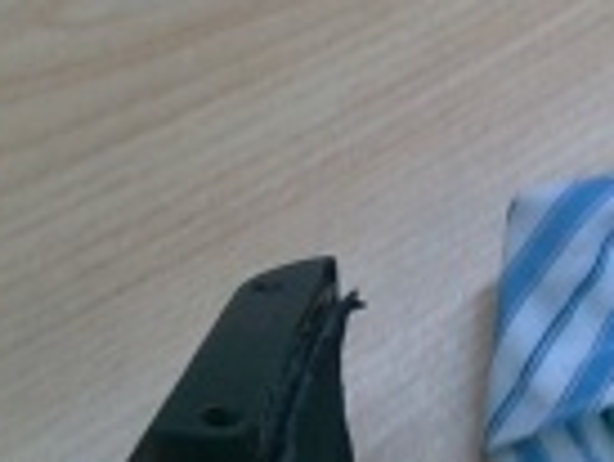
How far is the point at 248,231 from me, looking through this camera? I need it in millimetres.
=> 153 mm or so.
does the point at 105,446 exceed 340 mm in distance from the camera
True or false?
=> false
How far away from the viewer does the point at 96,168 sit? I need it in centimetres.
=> Close to 15.8 cm.
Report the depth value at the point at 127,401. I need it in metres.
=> Somewhere near 0.144 m.
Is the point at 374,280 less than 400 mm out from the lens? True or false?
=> true
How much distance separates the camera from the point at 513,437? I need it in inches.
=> About 5.0 in from the camera.
